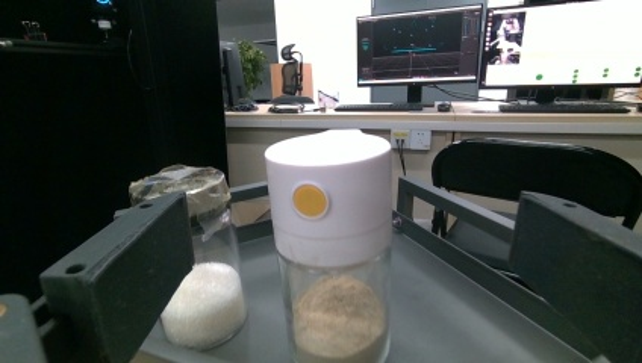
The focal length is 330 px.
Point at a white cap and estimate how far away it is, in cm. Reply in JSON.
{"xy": [330, 165], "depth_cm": 14.2}
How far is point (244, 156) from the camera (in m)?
1.81
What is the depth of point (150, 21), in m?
1.39
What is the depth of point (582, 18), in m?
1.36
